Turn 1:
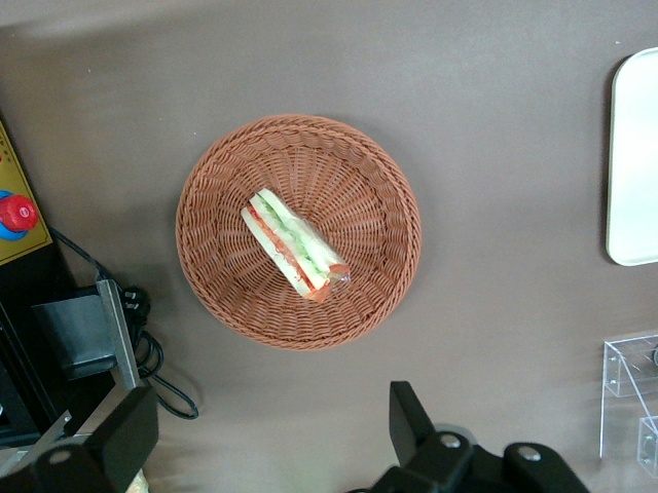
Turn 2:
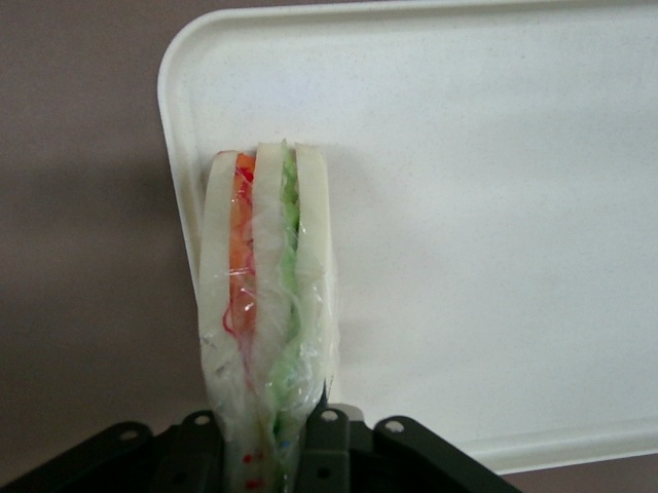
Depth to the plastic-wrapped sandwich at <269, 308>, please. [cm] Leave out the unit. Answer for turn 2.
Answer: 11.5
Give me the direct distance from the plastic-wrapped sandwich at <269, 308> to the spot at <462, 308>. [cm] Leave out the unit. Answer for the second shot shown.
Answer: 14.1
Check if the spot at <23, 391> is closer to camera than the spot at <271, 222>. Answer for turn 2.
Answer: no
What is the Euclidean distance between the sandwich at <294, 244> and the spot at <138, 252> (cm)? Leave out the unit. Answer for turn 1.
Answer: 24.2
